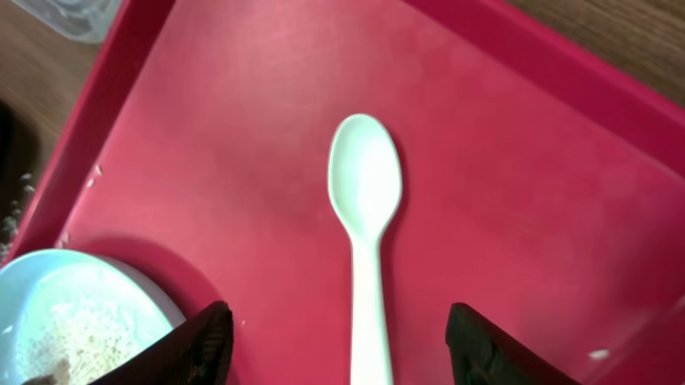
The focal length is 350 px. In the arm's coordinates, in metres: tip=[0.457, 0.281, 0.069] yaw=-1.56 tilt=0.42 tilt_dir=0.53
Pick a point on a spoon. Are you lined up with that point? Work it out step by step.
Spoon: pixel (365, 203)
Going straight down, the gripper lands at: (372, 256)
Gap right in the image ≈ -0.004 m
Gap up in the image ≈ 0.025 m
Image right, in the arm's axes = (cos(yaw), sin(yaw)) = (cos(-1.56), sin(-1.56)) = (0.011, -1.000)
Image up, in the arm's axes = (-sin(yaw), cos(yaw)) = (1.000, 0.011)
Move = gap right · image right + gap up · image up = -0.004 · (0.011, -1.000) + 0.025 · (1.000, 0.011) = (0.025, 0.004) m
Goal = tip + move = (0.457, 0.281) + (0.025, 0.004) = (0.482, 0.285) m
Length of the move = √(0.025² + 0.004²) = 0.025 m
Lined up (within 0.02 m)? 0.025 ≥ 0.02, so no
